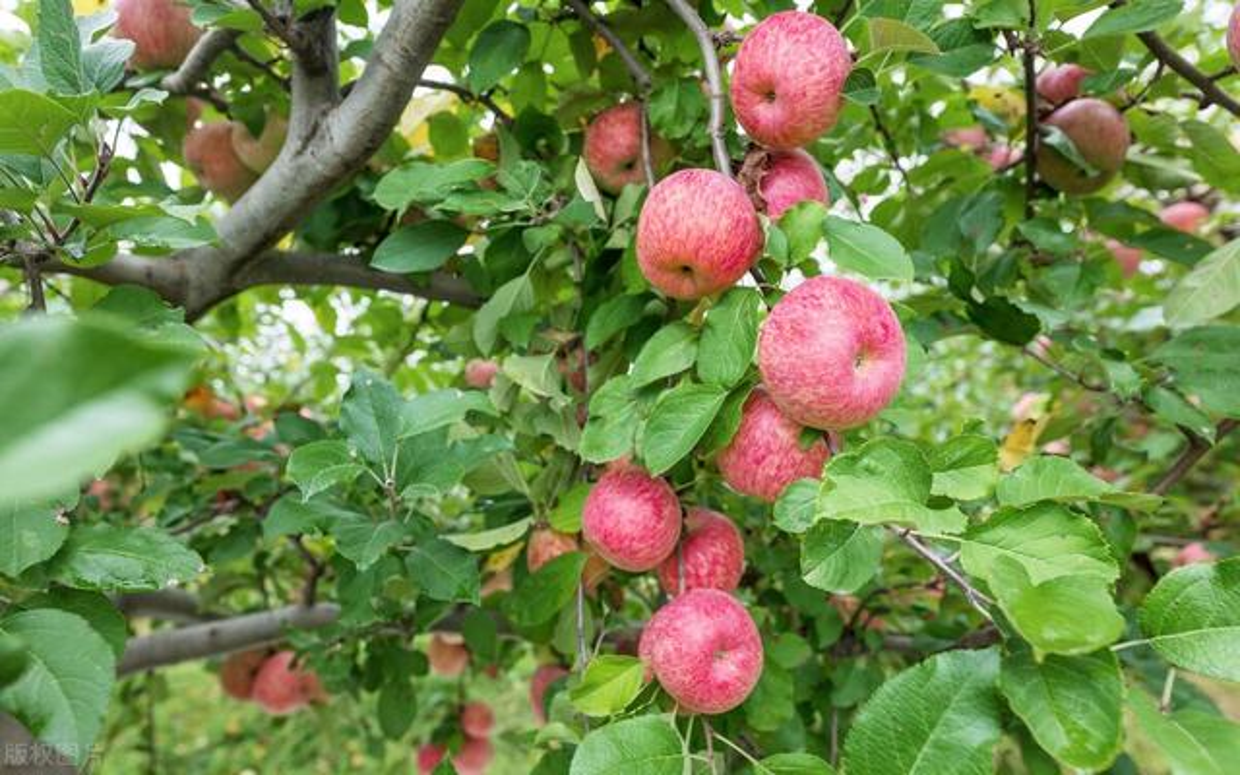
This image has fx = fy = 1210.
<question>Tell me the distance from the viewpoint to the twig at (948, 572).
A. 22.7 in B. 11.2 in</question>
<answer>A</answer>
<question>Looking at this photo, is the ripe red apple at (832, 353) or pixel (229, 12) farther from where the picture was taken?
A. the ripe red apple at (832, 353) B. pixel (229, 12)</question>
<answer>B</answer>
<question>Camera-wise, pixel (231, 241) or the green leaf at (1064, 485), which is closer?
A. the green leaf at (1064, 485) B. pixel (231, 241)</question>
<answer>A</answer>
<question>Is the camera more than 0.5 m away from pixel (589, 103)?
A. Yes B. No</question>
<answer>A</answer>
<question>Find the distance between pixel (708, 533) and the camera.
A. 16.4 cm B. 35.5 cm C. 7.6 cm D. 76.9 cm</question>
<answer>D</answer>
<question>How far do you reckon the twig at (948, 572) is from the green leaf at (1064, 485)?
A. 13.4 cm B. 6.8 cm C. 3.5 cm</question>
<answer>B</answer>
